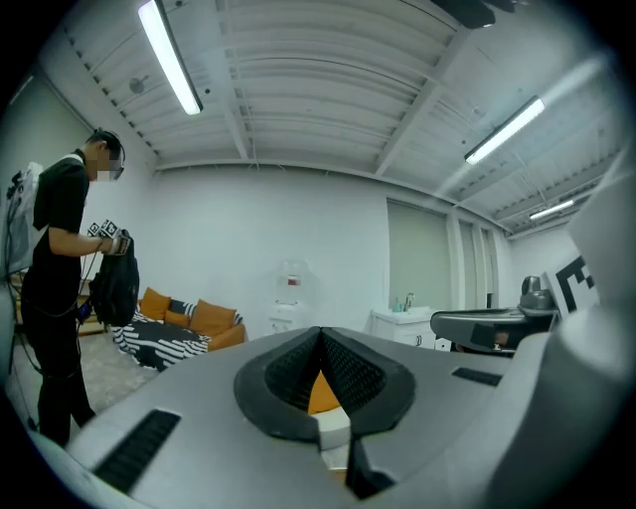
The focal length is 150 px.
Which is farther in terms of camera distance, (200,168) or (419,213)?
(419,213)

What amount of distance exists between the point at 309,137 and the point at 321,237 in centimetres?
134.7

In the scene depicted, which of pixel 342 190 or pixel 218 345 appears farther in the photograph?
pixel 342 190

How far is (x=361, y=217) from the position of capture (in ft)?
6.773

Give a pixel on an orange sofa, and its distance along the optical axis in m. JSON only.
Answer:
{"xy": [195, 321], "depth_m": 1.339}

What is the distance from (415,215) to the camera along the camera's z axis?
238.6 cm

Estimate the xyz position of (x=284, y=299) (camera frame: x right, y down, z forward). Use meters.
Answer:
(-0.346, 0.476, 1.463)

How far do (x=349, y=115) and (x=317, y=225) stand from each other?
1.395m

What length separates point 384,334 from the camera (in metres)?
1.479

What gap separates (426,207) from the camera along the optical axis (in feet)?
7.805

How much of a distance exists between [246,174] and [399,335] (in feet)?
9.361

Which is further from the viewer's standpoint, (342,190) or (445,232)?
(445,232)

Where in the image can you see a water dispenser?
[289,292]

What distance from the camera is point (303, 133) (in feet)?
5.388

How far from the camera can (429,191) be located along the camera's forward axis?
2.152 m

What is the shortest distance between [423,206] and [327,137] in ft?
6.705

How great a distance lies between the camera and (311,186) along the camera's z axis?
2065 mm

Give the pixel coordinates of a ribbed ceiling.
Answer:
(318, 89)

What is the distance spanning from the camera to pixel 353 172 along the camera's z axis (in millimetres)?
2040

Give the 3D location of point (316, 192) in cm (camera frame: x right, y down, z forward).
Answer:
(-3.5, -86.2, 205.3)
